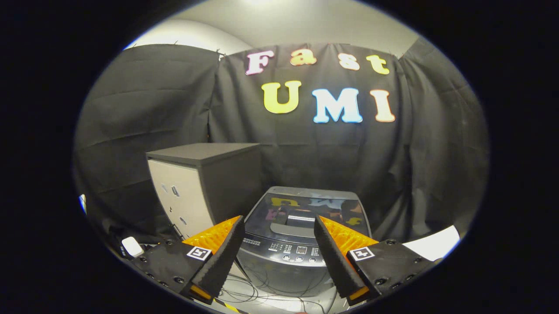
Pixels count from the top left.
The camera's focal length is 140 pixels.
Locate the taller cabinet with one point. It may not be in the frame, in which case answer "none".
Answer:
(196, 187)
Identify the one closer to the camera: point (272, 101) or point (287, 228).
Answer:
Point (287, 228).
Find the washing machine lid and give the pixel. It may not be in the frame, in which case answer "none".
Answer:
(305, 209)
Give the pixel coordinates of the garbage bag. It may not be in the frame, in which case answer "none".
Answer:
none
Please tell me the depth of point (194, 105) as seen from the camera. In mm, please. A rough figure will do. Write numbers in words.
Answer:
Nine hundred nine millimetres.
